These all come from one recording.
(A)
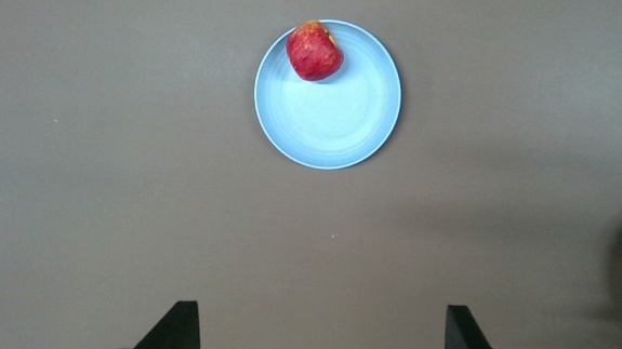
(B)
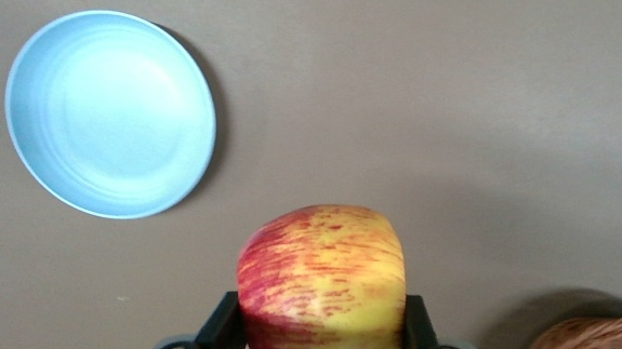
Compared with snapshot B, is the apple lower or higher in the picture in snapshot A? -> higher
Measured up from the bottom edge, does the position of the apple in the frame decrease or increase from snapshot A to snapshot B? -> decrease
